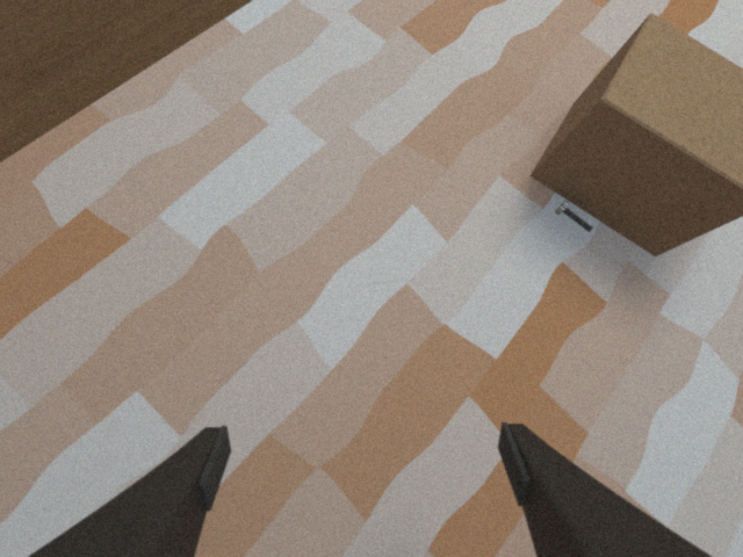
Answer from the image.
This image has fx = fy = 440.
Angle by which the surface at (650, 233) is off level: 90 deg
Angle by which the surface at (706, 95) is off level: 0 deg
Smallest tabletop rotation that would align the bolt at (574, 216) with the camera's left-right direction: 39 deg
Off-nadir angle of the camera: 20 deg
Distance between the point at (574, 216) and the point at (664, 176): 4.0 cm
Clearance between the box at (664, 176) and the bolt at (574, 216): 0.4 cm
